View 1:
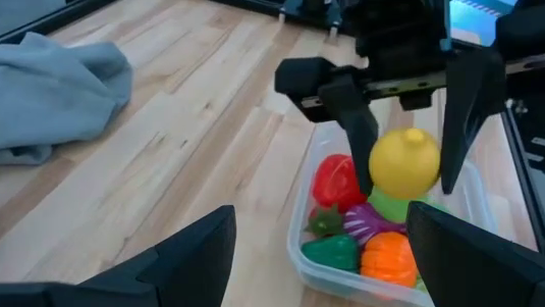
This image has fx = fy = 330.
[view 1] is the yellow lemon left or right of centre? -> Right.
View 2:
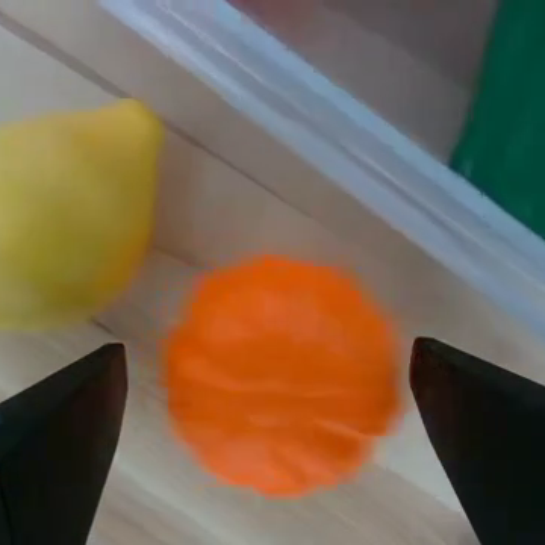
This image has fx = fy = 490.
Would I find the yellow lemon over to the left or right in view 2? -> Left.
